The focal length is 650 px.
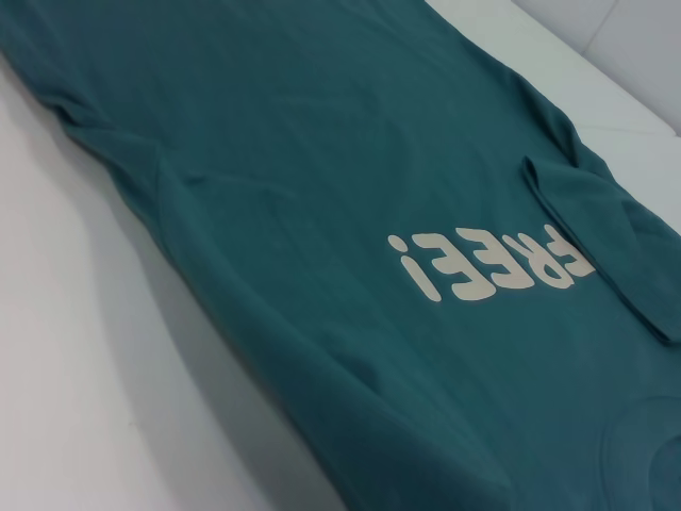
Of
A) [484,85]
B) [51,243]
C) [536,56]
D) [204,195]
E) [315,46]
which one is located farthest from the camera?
[536,56]

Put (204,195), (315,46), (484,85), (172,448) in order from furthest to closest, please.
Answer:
(484,85), (315,46), (204,195), (172,448)

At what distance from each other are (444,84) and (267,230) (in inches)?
13.60

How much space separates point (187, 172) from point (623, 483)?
0.258m

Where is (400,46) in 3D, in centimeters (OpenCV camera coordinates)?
(6.6, -21.0, 64.1)

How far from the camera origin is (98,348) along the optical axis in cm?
24.2

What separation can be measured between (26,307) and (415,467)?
0.154 meters

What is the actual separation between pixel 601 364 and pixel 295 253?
0.601 ft

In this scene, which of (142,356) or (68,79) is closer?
(142,356)

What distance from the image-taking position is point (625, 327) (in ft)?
1.334

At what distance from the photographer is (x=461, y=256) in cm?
38.8

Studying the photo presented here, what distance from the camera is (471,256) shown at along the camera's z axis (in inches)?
15.46

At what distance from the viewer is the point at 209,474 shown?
0.223 m

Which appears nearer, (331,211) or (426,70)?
(331,211)

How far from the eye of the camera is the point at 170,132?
36.1cm

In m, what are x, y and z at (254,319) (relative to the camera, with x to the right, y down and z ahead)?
(-0.031, 0.024, 0.259)

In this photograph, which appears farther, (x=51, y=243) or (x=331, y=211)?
(x=331, y=211)

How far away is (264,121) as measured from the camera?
414 mm

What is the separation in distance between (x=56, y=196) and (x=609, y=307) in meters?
0.329

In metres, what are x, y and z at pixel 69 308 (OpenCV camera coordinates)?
(-0.101, 0.019, 0.251)

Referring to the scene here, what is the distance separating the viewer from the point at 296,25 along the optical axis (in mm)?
565

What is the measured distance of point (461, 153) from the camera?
505mm

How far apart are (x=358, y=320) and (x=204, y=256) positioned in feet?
0.253
